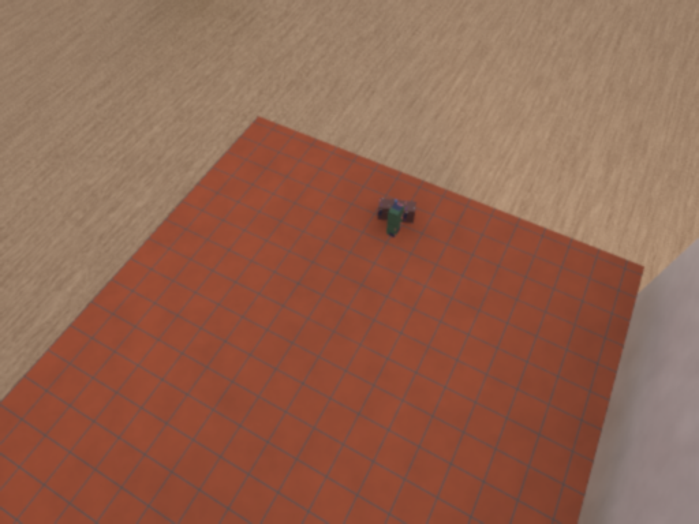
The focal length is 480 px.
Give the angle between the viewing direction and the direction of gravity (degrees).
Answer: Around 31°
